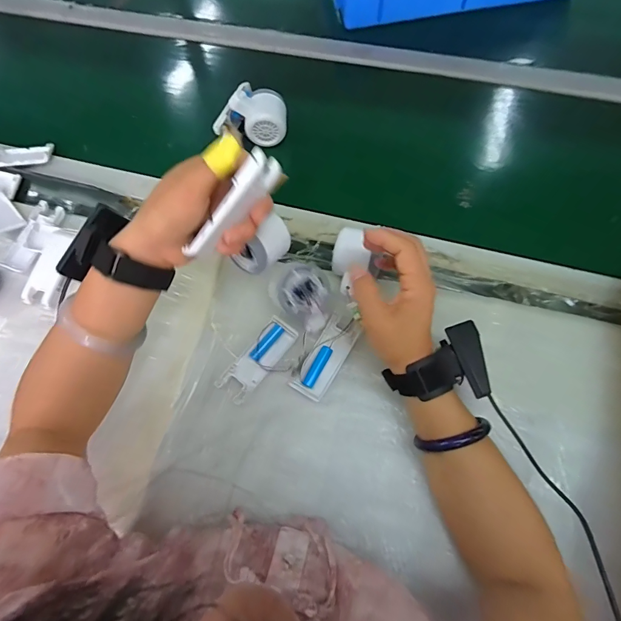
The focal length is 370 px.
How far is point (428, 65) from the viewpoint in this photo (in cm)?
62.5

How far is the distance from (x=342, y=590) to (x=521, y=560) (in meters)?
0.144

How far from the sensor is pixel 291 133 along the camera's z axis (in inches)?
31.13

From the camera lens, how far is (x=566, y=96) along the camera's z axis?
0.574 m

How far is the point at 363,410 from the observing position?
0.412 m

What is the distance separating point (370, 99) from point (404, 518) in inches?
28.64

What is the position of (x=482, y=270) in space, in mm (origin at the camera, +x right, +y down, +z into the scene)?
(209, -48, 455)

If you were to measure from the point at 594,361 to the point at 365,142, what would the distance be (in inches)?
23.08

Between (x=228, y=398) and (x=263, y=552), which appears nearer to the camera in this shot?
(x=263, y=552)

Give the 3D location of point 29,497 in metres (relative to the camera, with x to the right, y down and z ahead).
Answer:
(-0.185, 0.123, 0.243)

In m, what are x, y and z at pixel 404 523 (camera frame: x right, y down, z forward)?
(0.092, 0.209, 0.365)

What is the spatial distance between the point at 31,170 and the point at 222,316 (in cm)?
39.8

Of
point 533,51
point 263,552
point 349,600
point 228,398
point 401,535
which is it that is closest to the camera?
point 349,600

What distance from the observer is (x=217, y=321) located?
454mm

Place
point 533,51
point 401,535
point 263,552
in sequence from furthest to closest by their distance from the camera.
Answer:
point 533,51
point 401,535
point 263,552

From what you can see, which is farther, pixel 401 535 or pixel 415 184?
pixel 415 184

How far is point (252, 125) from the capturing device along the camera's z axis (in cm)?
52.8

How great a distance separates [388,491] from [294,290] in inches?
9.06

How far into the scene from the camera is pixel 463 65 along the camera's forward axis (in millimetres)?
605

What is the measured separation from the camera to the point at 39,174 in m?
0.559

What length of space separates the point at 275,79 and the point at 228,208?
0.593 metres

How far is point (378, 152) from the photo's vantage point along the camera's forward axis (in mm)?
774

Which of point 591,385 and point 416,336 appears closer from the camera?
point 416,336
